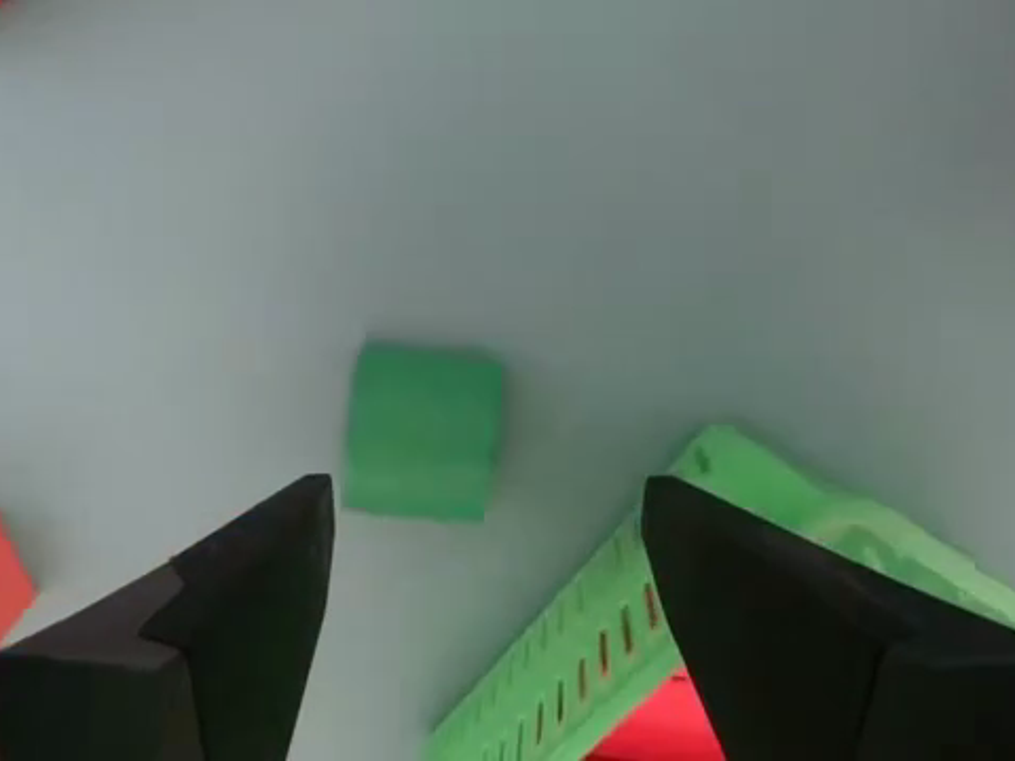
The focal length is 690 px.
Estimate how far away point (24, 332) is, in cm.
14.9
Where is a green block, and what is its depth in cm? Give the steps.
Location: (426, 394)
Edges: (416, 517), (431, 349)
Size in the image = √((431 − 416)² + (517 − 349)²) = 169 px
Actual size ≈ 3.5 cm
Distance = focal length × actual size / size in the image = 690 × 3.5 / 169 = 14.3 cm
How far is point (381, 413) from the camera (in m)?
0.135
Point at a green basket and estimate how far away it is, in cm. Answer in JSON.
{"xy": [591, 658], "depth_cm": 14.4}
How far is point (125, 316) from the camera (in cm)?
14.6
